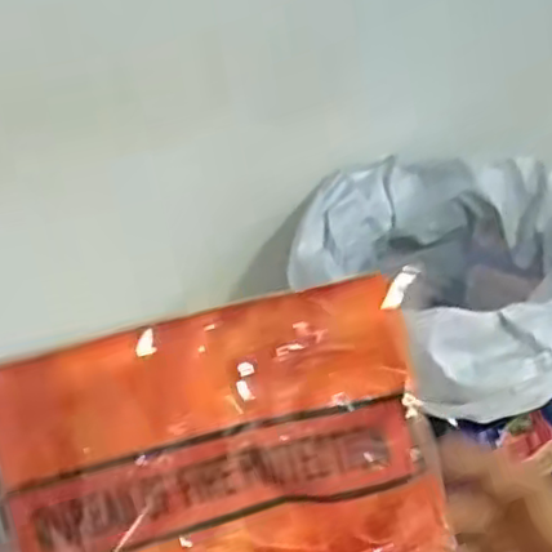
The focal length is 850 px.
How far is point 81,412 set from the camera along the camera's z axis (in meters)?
0.247

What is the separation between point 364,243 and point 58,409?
632 mm

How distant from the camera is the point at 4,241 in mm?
789

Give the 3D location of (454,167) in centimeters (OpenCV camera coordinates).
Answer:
(18.1, -10.7, 87.1)

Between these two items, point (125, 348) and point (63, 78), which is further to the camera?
point (63, 78)

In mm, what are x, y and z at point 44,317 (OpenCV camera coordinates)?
(-210, 41, 790)

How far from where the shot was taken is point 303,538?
24.2cm

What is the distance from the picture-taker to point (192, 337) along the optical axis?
25.0cm

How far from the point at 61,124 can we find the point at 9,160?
0.055 metres

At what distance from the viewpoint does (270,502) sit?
24.4cm

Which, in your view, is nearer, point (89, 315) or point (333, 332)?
point (333, 332)

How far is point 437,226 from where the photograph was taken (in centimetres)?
89.7

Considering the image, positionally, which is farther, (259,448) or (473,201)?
(473,201)

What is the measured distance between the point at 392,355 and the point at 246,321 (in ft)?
0.143

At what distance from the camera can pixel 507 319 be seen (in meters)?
0.665

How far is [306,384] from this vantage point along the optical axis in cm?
24.3

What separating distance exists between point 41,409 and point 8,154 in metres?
0.581

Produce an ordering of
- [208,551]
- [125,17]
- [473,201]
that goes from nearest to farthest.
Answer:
1. [208,551]
2. [125,17]
3. [473,201]

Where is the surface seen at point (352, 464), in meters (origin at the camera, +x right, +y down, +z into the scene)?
(0.022, 0.055, 0.239)

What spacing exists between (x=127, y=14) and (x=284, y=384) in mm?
607

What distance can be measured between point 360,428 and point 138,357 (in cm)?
6.8

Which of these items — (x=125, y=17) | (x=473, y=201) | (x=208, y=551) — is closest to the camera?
(x=208, y=551)

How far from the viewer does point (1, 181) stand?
78.5 centimetres
